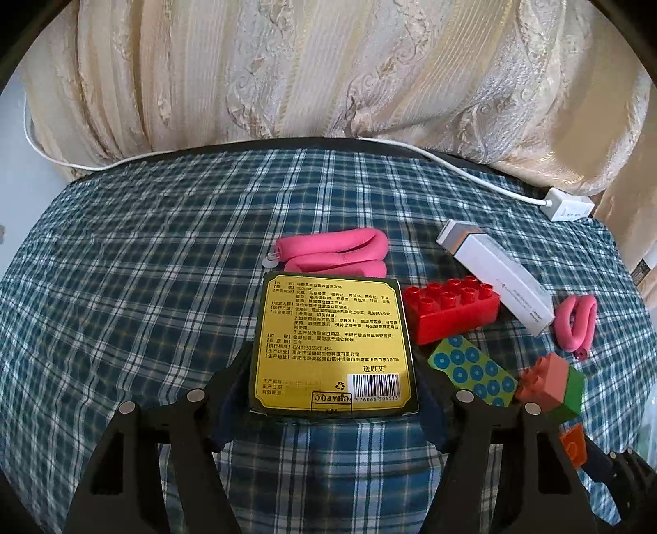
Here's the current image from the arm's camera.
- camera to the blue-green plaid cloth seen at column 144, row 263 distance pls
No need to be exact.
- 18 centimeters
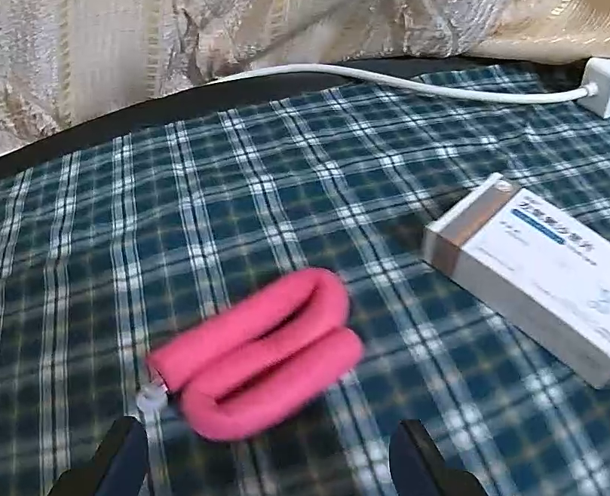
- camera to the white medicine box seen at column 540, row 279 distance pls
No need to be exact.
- 17 centimeters
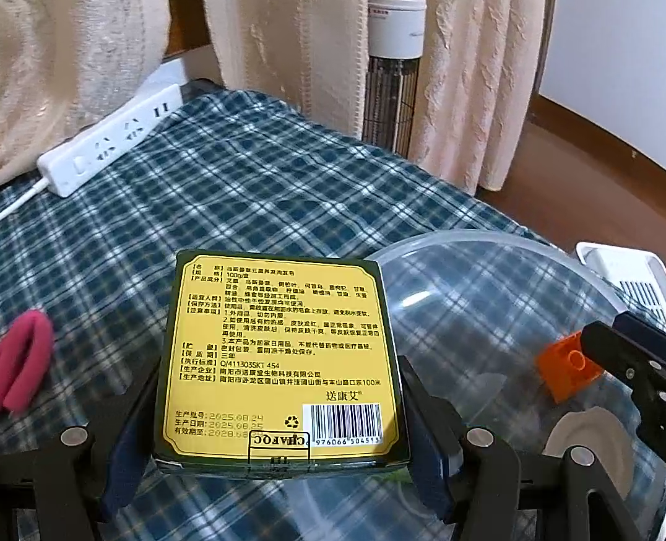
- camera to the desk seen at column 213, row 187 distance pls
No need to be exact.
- 31 centimeters
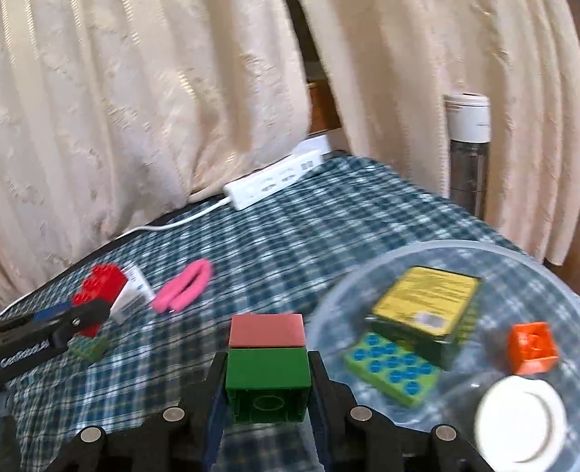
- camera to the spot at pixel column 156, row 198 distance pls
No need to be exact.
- 50 centimeters
